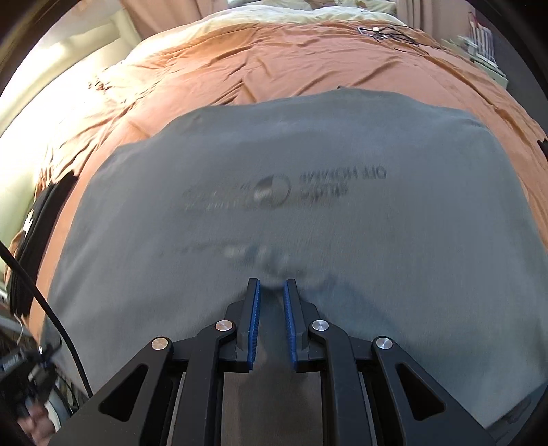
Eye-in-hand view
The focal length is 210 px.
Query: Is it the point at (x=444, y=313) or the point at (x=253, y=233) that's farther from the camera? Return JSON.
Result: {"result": "point at (x=253, y=233)"}
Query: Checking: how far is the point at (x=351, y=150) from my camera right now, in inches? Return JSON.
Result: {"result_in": 6.2}
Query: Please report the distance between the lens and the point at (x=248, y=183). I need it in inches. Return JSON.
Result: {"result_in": 6.5}
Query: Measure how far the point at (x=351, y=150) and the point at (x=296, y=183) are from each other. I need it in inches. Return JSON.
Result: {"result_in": 2.1}
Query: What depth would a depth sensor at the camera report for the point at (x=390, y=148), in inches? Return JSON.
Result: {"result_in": 5.9}
